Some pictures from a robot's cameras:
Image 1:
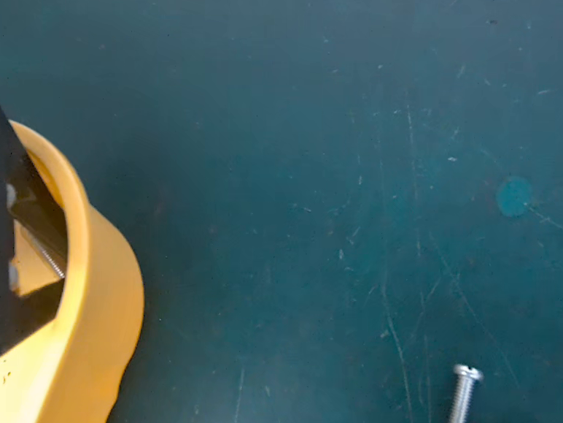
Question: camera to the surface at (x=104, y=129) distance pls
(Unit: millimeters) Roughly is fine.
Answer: 229 millimeters.

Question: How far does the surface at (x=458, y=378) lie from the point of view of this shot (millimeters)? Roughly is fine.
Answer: 171 millimeters.

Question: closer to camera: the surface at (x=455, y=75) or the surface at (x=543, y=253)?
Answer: The surface at (x=543, y=253).

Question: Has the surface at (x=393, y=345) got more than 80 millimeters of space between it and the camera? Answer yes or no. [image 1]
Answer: Yes.

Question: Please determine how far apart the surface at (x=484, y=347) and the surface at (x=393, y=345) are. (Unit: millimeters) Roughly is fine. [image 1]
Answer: 31 millimeters.

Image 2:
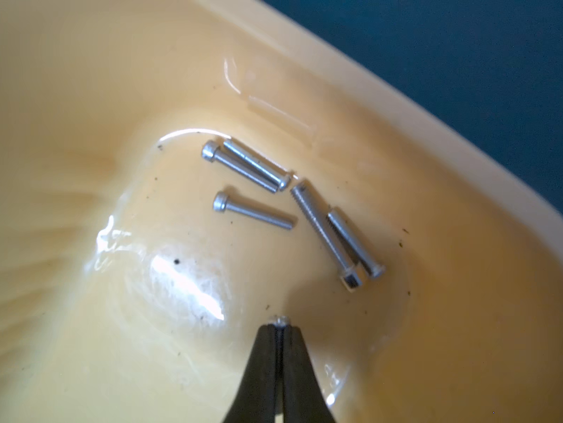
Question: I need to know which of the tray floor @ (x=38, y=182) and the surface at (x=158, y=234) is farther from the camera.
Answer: The surface at (x=158, y=234).

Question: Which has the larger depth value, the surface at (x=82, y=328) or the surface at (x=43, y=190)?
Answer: The surface at (x=82, y=328).

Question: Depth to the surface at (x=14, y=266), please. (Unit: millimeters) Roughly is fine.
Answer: 79 millimeters.

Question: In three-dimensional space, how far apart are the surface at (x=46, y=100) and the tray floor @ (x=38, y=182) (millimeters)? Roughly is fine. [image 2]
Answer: 26 millimeters.

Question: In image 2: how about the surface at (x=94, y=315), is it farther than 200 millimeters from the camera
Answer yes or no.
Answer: No.

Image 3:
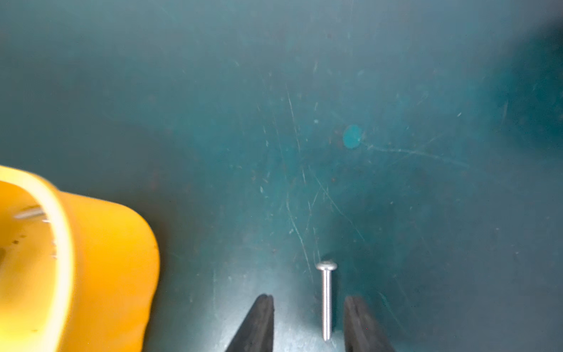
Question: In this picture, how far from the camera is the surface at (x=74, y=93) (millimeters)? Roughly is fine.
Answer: 215 millimeters.

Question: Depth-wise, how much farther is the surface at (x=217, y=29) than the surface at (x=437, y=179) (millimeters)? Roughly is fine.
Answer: 61 millimeters.

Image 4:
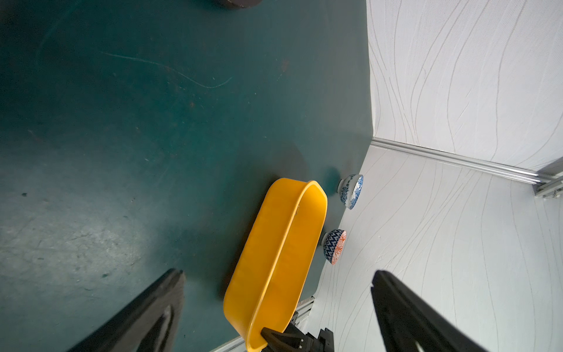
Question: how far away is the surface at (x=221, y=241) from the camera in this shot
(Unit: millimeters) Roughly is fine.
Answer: 267 millimeters.

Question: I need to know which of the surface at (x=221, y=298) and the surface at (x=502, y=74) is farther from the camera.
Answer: The surface at (x=502, y=74).

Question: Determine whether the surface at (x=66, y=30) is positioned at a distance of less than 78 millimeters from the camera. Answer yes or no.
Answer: No.

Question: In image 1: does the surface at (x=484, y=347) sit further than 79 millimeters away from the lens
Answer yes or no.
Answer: Yes.

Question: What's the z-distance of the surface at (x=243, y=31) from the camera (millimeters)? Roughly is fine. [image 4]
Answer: 203 millimeters.

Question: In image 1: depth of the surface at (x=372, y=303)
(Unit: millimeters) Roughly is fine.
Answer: 185 millimeters.

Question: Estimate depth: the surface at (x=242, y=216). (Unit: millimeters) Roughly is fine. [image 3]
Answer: 158 millimeters.

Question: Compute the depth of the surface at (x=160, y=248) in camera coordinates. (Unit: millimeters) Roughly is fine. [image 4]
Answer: 197 millimeters.

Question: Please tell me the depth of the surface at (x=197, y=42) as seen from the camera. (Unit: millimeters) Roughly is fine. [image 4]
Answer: 171 millimeters.

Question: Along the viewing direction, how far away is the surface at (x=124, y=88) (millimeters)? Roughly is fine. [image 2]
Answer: 73 millimeters.

